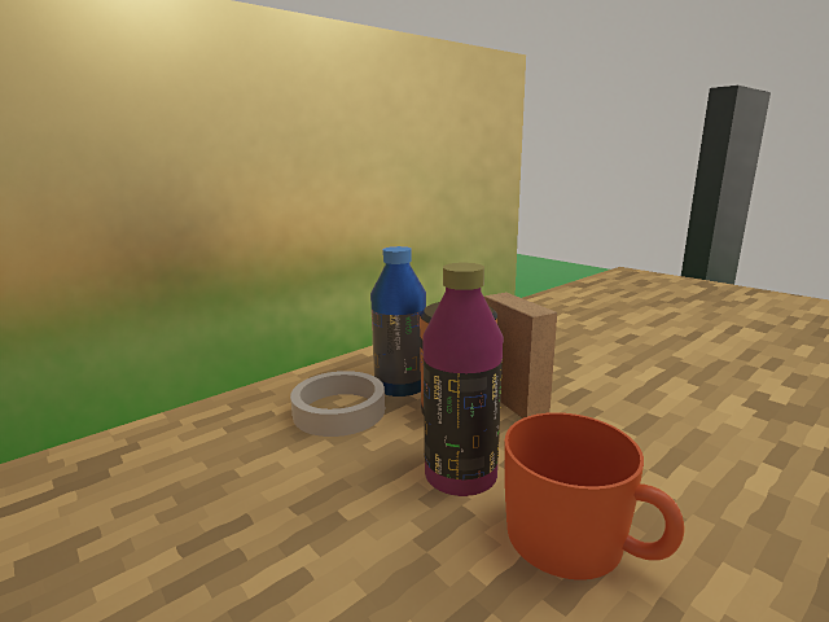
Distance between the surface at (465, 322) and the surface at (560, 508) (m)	0.132 m
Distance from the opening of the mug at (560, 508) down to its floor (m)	0.063 m
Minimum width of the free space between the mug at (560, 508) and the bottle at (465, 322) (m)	0.023 m
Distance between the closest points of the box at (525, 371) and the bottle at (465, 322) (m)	0.076 m
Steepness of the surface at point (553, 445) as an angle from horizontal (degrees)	87°
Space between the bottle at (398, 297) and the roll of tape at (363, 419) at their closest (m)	0.010 m
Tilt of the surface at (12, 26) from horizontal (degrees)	90°
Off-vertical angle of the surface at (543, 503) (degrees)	2°
